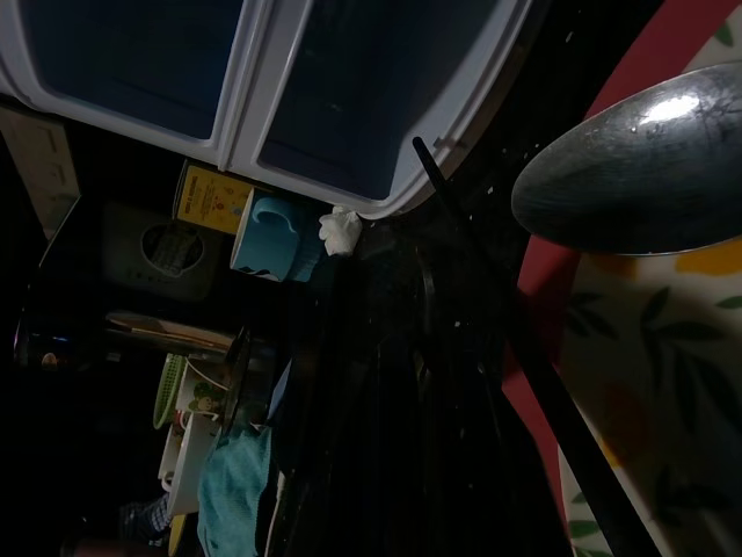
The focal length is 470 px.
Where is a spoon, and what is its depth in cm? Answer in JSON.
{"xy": [642, 180], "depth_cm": 12.2}
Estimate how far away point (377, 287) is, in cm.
37.7
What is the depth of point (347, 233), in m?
0.379
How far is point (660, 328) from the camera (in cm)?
11.8
